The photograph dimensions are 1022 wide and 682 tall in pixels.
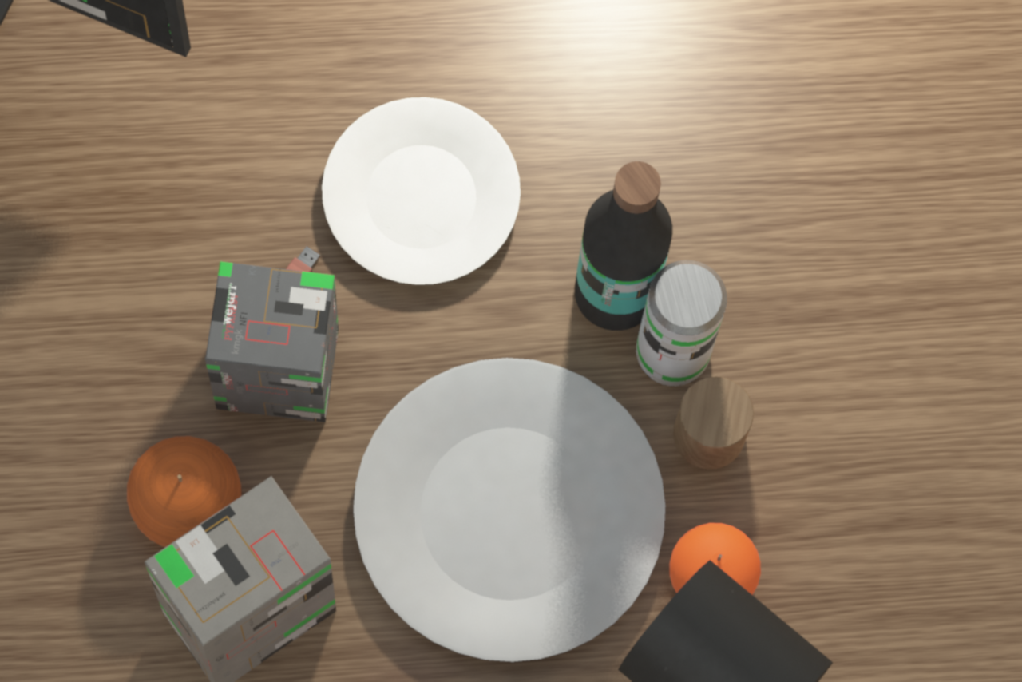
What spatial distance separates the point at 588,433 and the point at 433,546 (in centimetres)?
13.5

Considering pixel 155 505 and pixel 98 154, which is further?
pixel 98 154

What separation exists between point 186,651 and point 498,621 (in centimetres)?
21.6

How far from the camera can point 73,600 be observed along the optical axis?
86.52 inches

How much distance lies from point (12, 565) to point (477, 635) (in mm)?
328

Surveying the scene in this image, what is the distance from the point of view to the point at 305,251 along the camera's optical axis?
226.9cm

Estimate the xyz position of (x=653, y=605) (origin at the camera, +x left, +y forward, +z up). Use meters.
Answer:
(-0.099, 2.209, -0.184)

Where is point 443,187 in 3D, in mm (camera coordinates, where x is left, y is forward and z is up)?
(49, 2288, 111)

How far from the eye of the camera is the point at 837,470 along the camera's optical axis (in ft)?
7.35

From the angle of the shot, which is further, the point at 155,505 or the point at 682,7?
the point at 682,7

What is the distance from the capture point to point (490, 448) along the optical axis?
2.23m

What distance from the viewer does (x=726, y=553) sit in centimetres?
216.2

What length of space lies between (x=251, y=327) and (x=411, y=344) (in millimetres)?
168

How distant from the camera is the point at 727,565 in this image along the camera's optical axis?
2.16m

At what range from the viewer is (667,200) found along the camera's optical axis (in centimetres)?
229.5

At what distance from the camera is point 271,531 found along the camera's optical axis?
80.57 inches

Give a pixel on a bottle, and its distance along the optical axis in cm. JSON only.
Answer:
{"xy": [623, 249], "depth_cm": 211.5}
